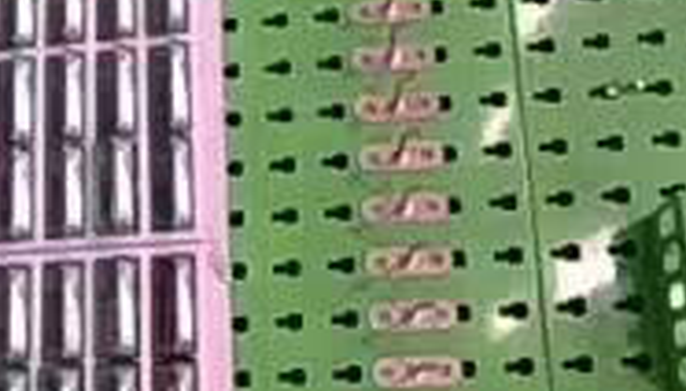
From the lens, the spot at (27,49) is about 62.7 centimeters away.
The distance from the camera to the spot at (610,82) is 78.6 centimeters.
The camera sees the spot at (459,367) at a depth of 70.9 centimeters.
The z-distance from the camera to the spot at (444,182) is 75.6 centimeters.
